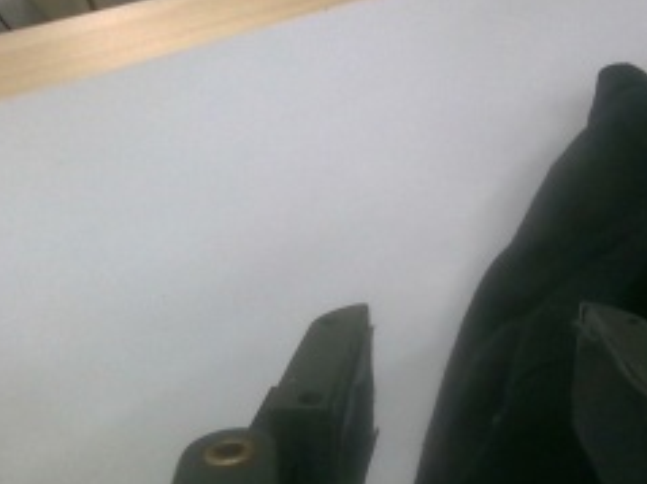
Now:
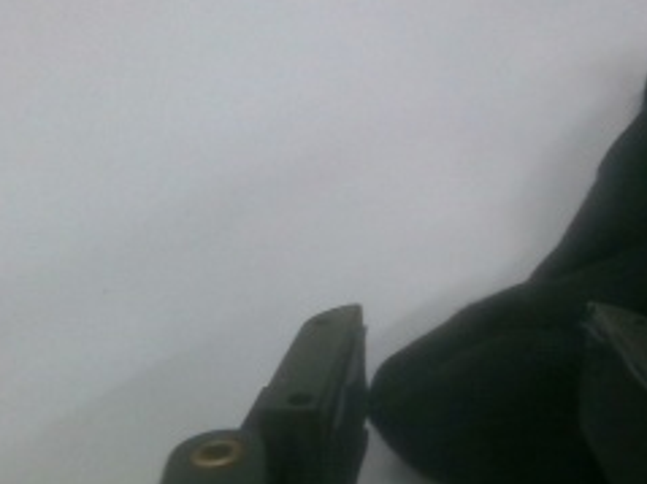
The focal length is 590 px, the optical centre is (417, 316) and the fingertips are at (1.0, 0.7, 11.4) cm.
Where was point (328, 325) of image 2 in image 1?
[336, 325]
